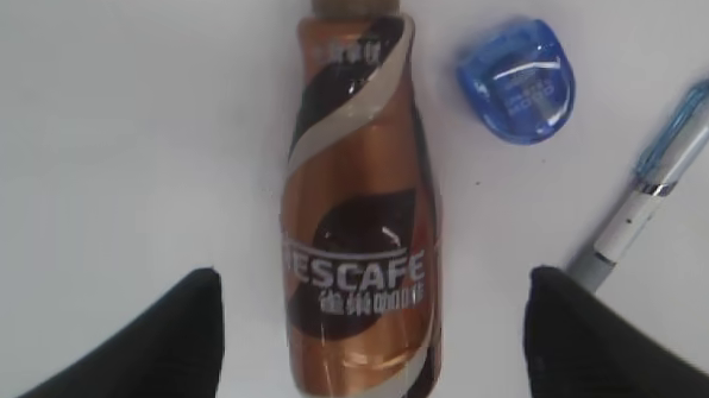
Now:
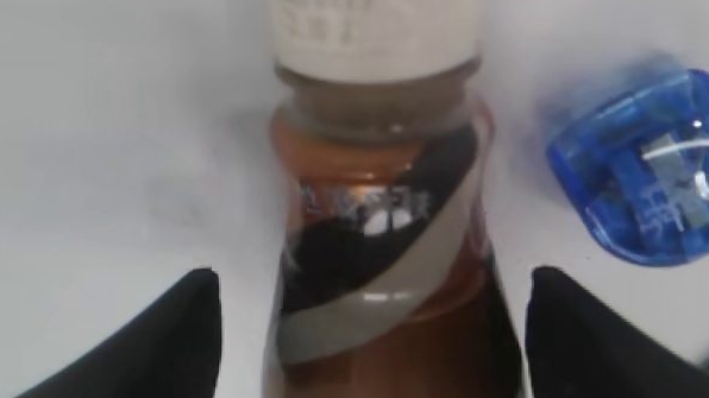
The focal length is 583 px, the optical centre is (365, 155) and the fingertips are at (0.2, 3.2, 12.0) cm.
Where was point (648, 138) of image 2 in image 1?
[513, 58]
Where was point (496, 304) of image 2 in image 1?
[420, 136]
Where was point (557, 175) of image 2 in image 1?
[461, 84]
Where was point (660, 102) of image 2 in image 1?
[519, 35]
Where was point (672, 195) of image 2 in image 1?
[525, 89]
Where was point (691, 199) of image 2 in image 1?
[537, 92]
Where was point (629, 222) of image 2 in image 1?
[502, 109]
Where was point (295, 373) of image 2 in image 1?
[309, 162]
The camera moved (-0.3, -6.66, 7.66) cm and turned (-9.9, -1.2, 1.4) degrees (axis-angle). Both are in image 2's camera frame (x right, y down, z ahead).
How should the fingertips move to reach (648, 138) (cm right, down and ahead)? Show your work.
Same point in image 1: (513, 58)
Lens distortion: small
Without the rotation = (513, 58) rotated by (9.9, 1.2, -1.4) degrees = (529, -55)
Parallax in y = -55 - 138 = -193 px
Pixels from centre = -55 - 155 = -210 px
Depth = (focal length · move down - pixels from centre · move ahead) / parallax = (583 · (-6.66) - (-210) · 7.66) / (-193) = (-3882.78 - (-1608.6)) / (-193) = -2274.18 / (-193) = 11.8 cm
Right of the camera = (x - centre x) · depth / focal length = (648 - 365) · 11.8 / 583 = 5.7 cm
Down from the camera = (y - centre y) · depth / focal length = (138 - 155) · 11.8 / 583 = -0.3 cm
From the fingertips = (right, down, depth) - fingertips = (5.7, -0.3, 11.8) - (0.2, 3.2, 12.0) = (5.5, -3.5, -0.2) cm
Between the fingers? no
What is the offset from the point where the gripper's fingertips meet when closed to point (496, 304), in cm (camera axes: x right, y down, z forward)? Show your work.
Same point in image 1: (420, 136)
Lens distortion: small
Without the rotation = (420, 136) rotated by (9.9, 1.2, -1.4) degrees = (432, 32)
Parallax in y = 32 - 304 = -272 px
Pixels from centre = 32 - 155 = -123 px
Depth = (focal length · move down - pixels from centre · move ahead) / parallax = (583 · (-6.66) - (-123) · 7.66) / (-272) = (-3882.78 - (-942.18)) / (-272) = -2940.6 / (-272) = 10.8 cm
Right of the camera = (x - centre x) · depth / focal length = (496 - 365) · 10.8 / 583 = 2.4 cm
Down from the camera = (y - centre y) · depth / focal length = (304 - 155) · 10.8 / 583 = 2.8 cm
From the fingertips = (right, down, depth) - fingertips = (2.4, 2.8, 10.8) - (0.2, 3.2, 12.0) = (2.2, -0.4, -1.2) cm
Between the fingers? maybe
